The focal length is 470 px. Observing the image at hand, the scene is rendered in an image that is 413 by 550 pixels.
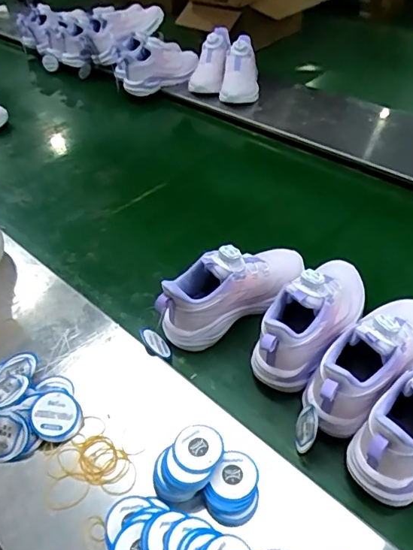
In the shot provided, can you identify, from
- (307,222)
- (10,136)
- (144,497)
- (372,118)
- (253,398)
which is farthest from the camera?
(10,136)

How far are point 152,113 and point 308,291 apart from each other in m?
0.766

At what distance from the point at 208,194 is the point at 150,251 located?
0.175 m

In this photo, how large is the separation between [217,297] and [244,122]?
23.98 inches

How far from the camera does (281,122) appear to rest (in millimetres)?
1012

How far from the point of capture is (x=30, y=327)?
24.64 inches

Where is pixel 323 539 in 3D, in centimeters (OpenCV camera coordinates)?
(10.5, 23.5, 42.5)

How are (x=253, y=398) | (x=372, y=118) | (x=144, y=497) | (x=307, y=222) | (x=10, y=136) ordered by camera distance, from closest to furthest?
1. (x=144, y=497)
2. (x=253, y=398)
3. (x=307, y=222)
4. (x=372, y=118)
5. (x=10, y=136)

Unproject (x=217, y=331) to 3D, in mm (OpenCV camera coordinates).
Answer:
(15, 73, 613)

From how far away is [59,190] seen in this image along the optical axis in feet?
2.957

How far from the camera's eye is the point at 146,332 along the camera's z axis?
2.004ft

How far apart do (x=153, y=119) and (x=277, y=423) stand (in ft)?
2.751

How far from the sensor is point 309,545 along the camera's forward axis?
0.421 meters

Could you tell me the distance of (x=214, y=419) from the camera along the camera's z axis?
1.714ft

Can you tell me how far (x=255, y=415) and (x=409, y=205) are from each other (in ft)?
1.536

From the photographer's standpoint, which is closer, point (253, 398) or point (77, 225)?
point (253, 398)

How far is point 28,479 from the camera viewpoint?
47.1 cm

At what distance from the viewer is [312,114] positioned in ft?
3.247

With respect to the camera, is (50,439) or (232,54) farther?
(232,54)

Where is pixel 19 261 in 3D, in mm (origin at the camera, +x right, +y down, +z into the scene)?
(-278, -21, 713)

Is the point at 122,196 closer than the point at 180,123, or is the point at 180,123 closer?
the point at 122,196

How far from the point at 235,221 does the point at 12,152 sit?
0.566 metres

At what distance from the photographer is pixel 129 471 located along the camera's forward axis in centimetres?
47.6
